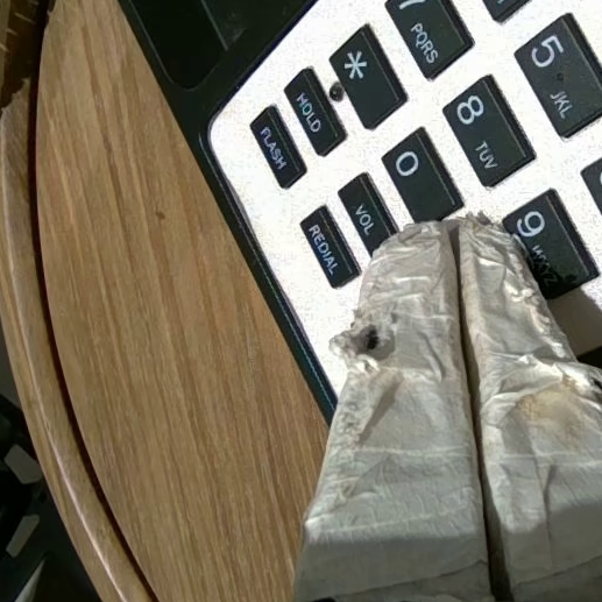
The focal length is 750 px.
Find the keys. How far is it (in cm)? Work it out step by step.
Pixel: (549, 79)
Endpoints: (540, 32), (591, 121)
Apparent span = sqrt((591 - 540)^2 + (121 - 32)^2) = 103 px
Physical span: about 1.5 cm
Distance from the camera = focal length * physical span / apparent span = 750 * 1.5 / 103 = 10.9 cm
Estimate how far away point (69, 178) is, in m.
0.238
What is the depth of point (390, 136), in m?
0.129
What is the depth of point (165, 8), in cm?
16.6
